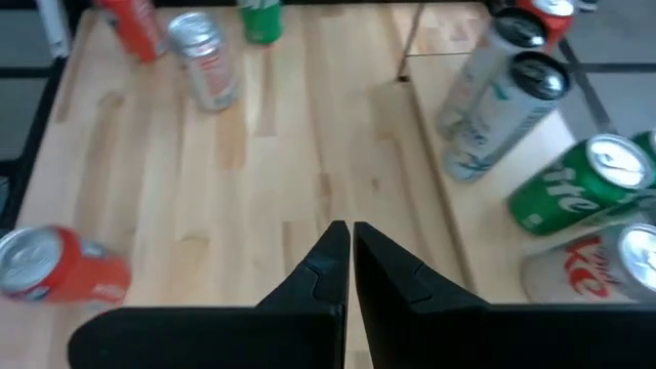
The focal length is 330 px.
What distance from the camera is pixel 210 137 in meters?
0.47

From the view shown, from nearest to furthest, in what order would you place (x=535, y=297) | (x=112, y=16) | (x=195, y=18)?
(x=535, y=297) → (x=195, y=18) → (x=112, y=16)

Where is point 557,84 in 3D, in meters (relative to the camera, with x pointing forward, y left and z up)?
(0.275, -0.193, 0.081)

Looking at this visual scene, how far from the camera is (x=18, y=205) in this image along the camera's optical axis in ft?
1.33

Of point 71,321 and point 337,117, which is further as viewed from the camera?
point 337,117

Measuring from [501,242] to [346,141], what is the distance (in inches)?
9.23

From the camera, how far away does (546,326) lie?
0.04 metres

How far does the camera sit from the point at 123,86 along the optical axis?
499 millimetres

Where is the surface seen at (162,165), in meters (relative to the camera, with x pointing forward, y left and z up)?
(0.444, 0.220, 0.022)

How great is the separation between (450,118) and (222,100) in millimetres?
311

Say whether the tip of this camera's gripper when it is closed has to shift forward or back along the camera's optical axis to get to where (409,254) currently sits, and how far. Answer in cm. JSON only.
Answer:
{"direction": "back", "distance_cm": 2.9}

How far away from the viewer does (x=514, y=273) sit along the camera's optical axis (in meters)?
0.36

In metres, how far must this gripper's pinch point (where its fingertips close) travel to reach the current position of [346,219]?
0.32

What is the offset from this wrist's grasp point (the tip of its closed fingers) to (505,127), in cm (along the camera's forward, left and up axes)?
(19.2, -15.3, 6.8)

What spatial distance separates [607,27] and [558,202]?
2.31 meters

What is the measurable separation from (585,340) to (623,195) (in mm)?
331

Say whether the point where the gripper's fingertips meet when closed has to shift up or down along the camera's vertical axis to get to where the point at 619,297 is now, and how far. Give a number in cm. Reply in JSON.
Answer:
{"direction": "down", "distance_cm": 7.1}

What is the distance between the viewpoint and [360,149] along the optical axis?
0.47 metres

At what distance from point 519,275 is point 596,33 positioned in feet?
7.32

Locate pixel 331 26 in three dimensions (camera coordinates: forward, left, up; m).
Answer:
(0.583, -0.008, 0.273)

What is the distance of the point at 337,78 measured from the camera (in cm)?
53.0

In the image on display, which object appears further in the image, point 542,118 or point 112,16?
point 112,16

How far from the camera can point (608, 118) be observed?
5.258 feet

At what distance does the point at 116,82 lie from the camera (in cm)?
50.2

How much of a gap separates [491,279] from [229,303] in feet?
0.95

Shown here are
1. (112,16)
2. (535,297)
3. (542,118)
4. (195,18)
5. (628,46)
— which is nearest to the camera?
(542,118)

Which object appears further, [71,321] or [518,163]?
[518,163]
